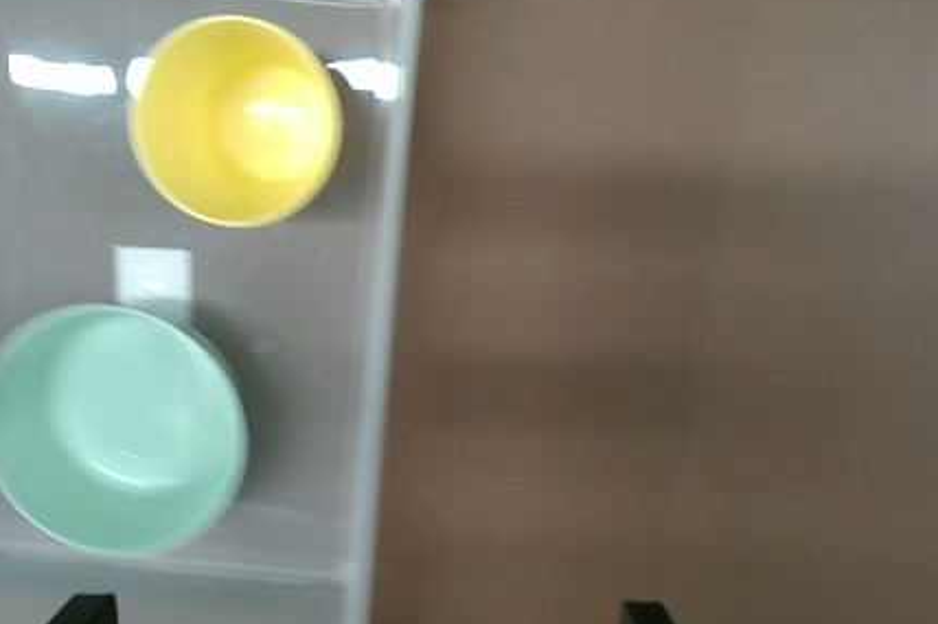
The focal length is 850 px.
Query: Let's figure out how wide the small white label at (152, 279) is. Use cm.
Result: Best guess: 3.8 centimetres.
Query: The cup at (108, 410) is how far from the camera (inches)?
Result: 17.0 inches.
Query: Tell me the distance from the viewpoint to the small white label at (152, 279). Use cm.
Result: Somewhere near 41.8 centimetres.
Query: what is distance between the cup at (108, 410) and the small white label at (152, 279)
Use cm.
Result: It comes to 7.2 centimetres.
